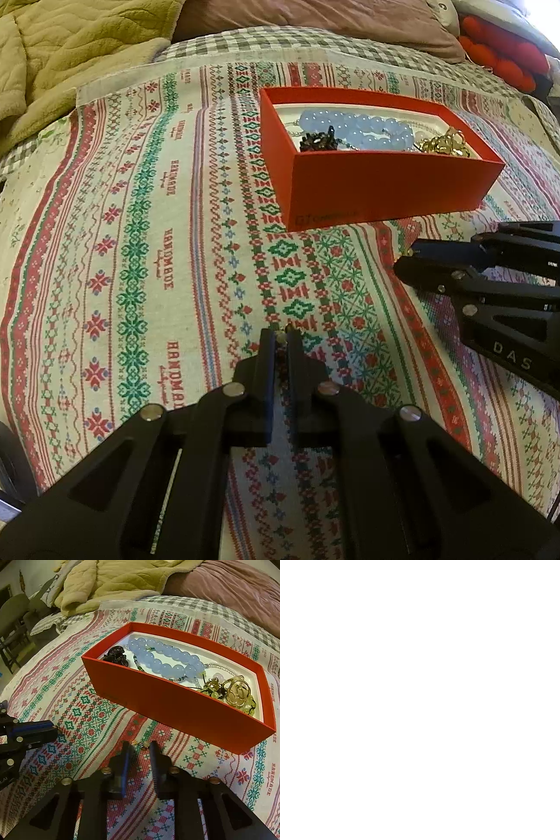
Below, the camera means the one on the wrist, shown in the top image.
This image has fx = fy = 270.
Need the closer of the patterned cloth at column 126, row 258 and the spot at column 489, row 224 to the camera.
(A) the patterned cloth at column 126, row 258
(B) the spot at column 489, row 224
(A) the patterned cloth at column 126, row 258
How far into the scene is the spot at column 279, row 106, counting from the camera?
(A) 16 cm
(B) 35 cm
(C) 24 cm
(A) 16 cm
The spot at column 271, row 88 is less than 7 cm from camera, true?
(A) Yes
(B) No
(B) No
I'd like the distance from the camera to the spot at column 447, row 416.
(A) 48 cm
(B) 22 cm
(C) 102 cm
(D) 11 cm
(D) 11 cm
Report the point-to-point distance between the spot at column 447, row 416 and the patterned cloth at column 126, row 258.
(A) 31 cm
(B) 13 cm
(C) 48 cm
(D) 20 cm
(D) 20 cm
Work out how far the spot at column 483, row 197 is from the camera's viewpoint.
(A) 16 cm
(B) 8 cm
(A) 16 cm
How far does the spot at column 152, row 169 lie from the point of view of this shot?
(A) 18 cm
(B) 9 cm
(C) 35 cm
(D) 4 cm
(A) 18 cm
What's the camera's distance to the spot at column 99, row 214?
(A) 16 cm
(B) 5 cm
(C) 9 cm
(A) 16 cm
